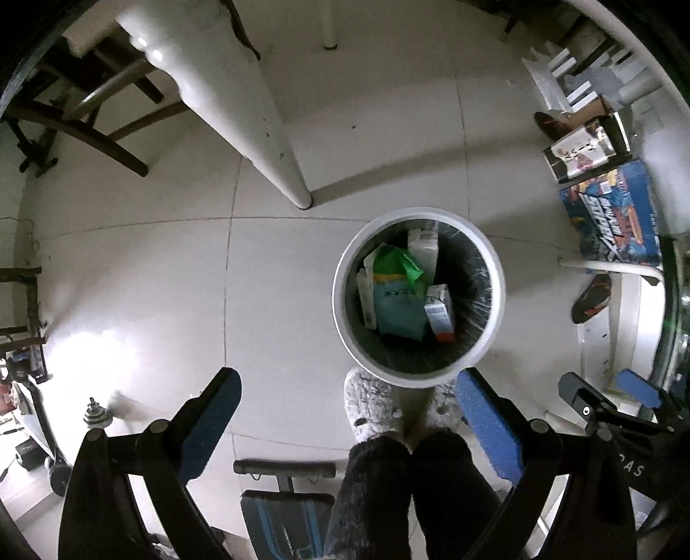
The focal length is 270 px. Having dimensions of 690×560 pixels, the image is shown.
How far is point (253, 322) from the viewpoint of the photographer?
63.3 cm

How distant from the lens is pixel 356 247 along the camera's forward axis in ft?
1.190

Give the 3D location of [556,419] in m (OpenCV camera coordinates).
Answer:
(0.655, 0.422, 0.546)

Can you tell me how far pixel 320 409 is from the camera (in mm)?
627

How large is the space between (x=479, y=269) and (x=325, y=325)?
0.377 meters

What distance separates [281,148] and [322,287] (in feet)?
1.197

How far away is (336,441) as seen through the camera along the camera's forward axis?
0.626 m

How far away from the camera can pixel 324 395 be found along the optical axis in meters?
0.627

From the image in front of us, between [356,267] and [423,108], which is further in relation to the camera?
[423,108]

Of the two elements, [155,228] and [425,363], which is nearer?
[425,363]

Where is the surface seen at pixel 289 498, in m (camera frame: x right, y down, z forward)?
(-0.156, 0.608, 0.549)

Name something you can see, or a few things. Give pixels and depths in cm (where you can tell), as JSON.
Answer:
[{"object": "round white bin", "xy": [498, 275], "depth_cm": 34.3}, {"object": "smaller box", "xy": [585, 153]}, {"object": "tiled floor", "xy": [139, 279], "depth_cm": 64.6}, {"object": "blue printed box", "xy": [616, 218]}]

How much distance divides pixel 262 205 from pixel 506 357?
2.491ft

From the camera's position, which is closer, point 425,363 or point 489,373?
point 425,363

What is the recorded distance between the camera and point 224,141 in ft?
2.095

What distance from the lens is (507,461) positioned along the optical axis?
0.211ft

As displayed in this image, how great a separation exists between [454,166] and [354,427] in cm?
69.5

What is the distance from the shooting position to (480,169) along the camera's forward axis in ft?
2.010
